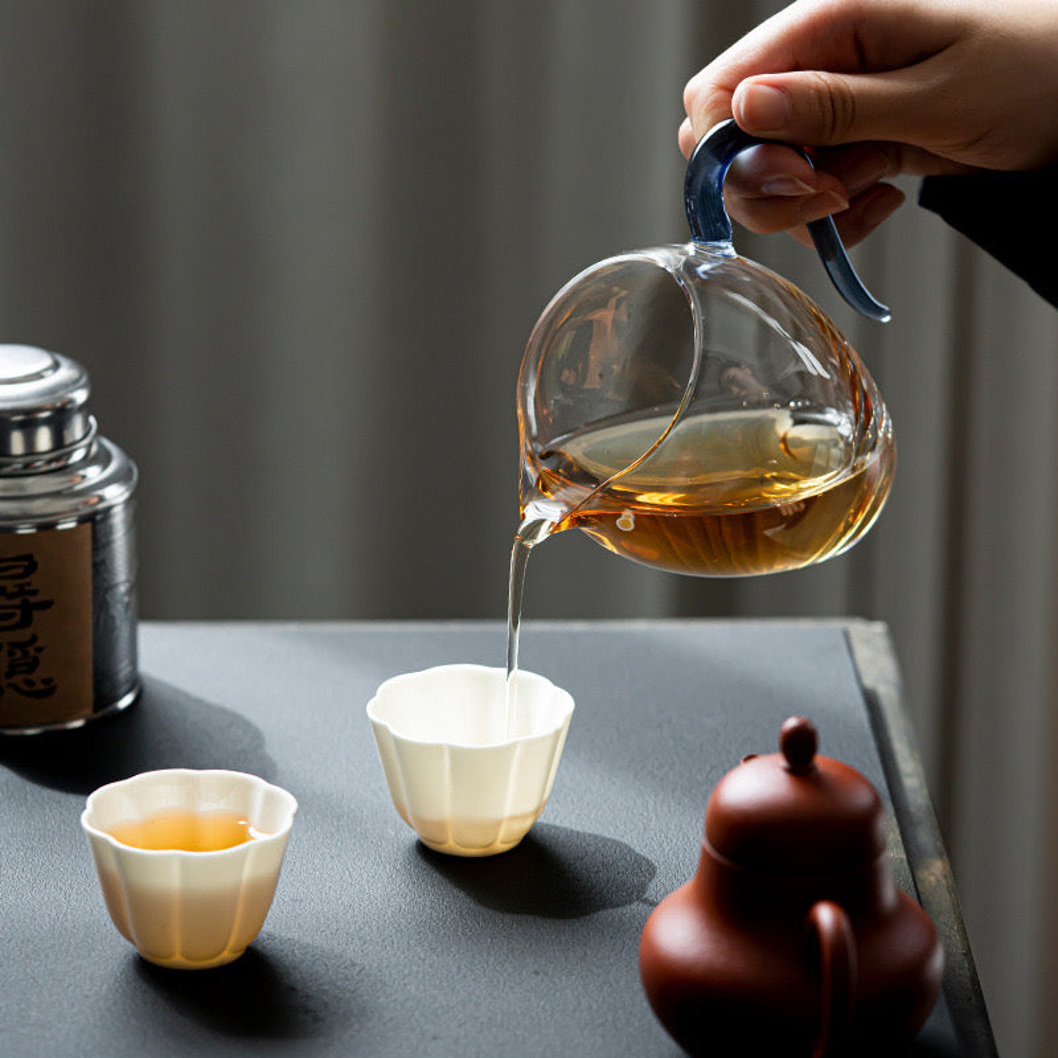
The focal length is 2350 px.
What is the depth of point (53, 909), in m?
0.673
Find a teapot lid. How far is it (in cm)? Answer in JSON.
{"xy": [795, 811], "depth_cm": 57.8}
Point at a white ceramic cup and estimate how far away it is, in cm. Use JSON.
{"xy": [184, 880], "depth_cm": 62.5}
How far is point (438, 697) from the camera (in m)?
0.730
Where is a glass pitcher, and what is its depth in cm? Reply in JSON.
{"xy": [704, 402], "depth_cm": 66.0}
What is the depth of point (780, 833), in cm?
57.8
